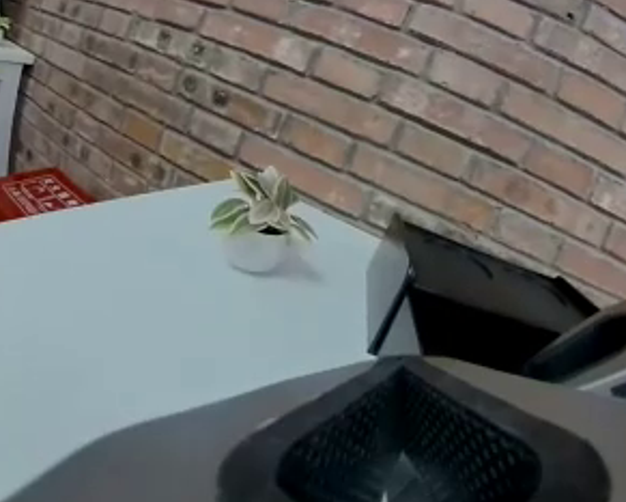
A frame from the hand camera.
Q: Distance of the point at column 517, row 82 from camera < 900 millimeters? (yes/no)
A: yes
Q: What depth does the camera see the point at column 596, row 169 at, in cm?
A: 34.9
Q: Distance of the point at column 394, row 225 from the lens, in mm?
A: 327
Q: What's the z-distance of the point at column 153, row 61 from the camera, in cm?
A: 56.1
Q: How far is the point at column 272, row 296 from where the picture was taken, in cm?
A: 28.9
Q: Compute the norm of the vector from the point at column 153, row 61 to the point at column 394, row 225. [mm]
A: 576
